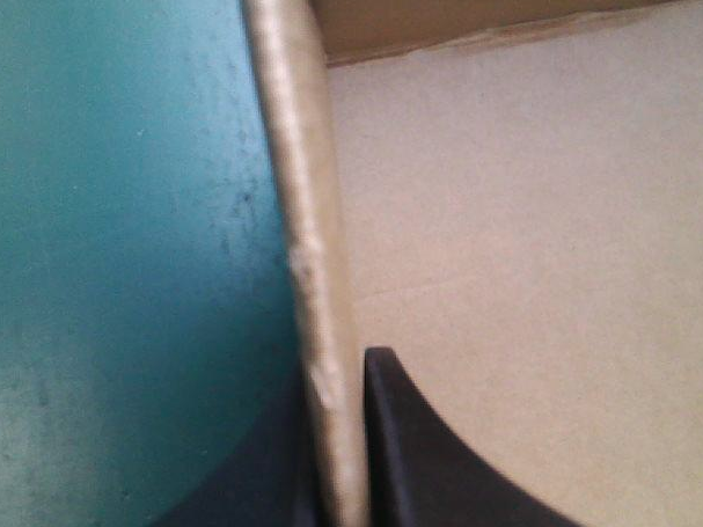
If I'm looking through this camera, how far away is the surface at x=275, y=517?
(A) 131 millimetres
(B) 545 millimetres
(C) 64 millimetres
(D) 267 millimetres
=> (C) 64 millimetres
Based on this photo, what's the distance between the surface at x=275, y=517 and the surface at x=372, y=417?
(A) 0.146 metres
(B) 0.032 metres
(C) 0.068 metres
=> (B) 0.032 metres
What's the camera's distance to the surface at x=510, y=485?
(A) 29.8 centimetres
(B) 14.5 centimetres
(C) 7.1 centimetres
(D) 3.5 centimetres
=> (C) 7.1 centimetres
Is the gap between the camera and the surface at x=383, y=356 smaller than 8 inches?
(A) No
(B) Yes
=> (B) Yes
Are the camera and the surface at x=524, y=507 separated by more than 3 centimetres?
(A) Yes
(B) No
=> (A) Yes
